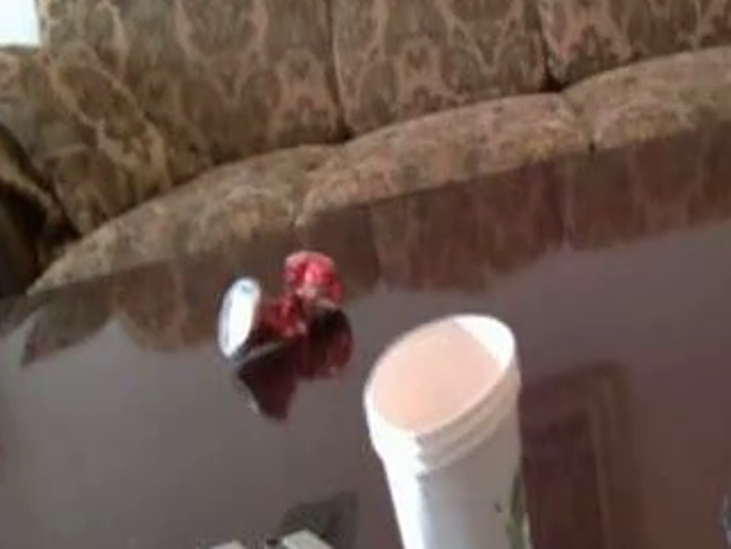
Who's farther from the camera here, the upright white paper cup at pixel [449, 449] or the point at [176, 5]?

the point at [176, 5]

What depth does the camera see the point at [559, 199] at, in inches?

32.4 inches

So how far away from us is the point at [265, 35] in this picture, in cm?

194.8 centimetres

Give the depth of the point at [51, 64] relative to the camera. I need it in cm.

172.8 centimetres

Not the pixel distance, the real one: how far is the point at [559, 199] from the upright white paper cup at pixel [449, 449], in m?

0.582 metres

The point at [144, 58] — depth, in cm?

199.5 centimetres

